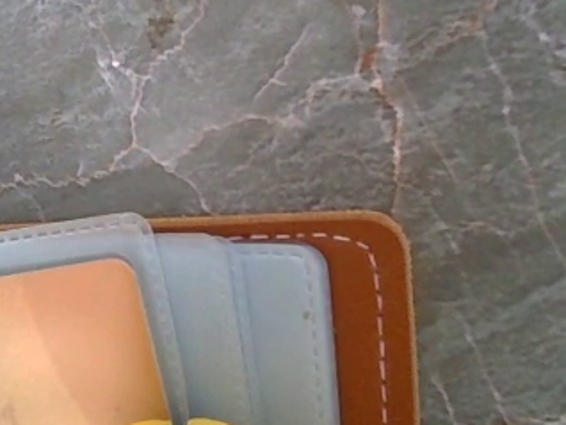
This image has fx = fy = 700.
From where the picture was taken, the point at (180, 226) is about 9.3 centimetres away.
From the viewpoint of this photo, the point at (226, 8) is 8.6 centimetres away.
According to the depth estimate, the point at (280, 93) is 8.7 centimetres from the camera.
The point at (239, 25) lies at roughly 8.6 centimetres from the camera.
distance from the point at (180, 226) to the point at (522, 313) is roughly 4.3 centimetres
